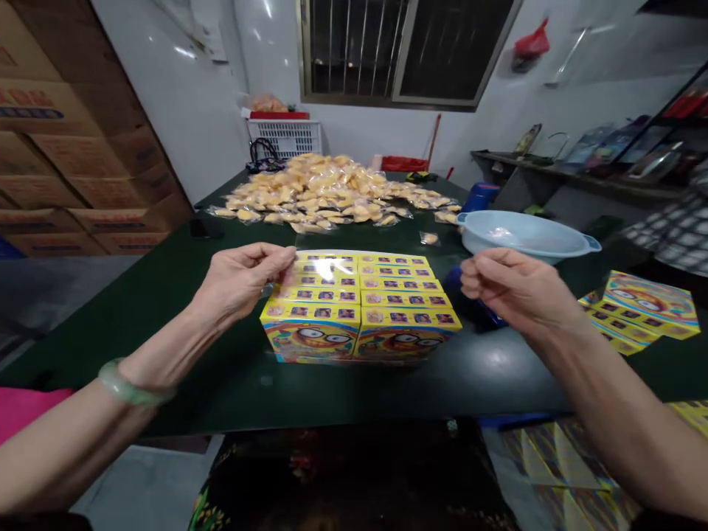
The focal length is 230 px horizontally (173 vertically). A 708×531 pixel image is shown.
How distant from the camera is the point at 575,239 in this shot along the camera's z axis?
615mm

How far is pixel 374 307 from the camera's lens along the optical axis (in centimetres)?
25.8

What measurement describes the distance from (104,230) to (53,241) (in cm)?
39.6

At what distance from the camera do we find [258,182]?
906mm

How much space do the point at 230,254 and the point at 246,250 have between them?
0.016 meters

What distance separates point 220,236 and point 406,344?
625mm

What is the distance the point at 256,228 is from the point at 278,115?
1133 millimetres

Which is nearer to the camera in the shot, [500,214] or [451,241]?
[500,214]

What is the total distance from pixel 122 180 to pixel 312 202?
1204 millimetres

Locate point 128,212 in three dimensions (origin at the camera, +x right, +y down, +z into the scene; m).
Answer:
(-1.385, -0.429, 1.349)

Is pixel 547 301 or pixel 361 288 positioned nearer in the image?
pixel 547 301

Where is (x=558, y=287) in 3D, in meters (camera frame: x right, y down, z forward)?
(0.169, 0.024, 0.203)

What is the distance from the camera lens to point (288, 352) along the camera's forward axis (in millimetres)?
310

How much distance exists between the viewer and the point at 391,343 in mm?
273

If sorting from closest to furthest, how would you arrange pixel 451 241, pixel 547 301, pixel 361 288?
pixel 547 301 < pixel 361 288 < pixel 451 241

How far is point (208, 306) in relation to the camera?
0.627 feet

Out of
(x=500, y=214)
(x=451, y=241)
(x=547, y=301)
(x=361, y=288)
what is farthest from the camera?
(x=451, y=241)

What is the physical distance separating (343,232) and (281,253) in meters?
0.535

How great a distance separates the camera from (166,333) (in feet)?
0.606

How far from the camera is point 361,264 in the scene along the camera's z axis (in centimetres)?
32.7

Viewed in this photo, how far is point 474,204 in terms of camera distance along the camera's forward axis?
0.869 metres

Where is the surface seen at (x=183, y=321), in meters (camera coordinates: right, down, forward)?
(-0.143, 0.062, 0.189)
